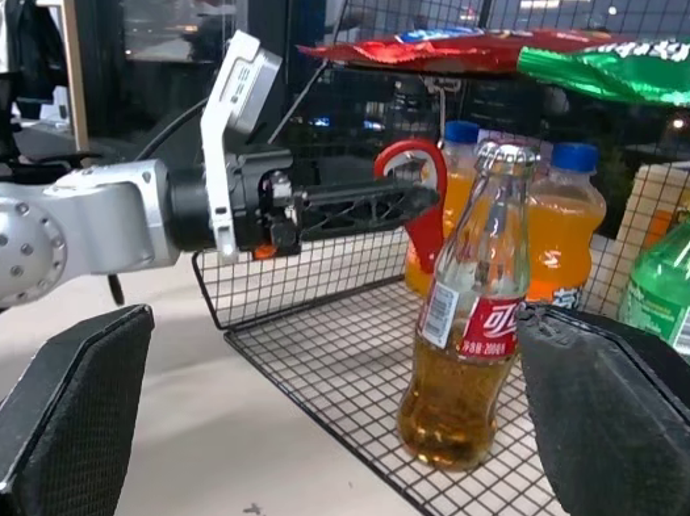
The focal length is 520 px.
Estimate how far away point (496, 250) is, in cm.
25.2
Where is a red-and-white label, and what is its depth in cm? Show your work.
Pixel: (490, 328)
Opposite edges: (485, 358), (492, 298)
Span in pixels = √((492 - 485)² + (358 - 298)²) = 60 px
Real span ≈ 3.1 cm
Depth = focal length · real span / span in pixels = 520 · 3.1 / 60 = 26.9 cm
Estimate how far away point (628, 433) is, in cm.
6.7
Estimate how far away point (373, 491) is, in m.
0.274
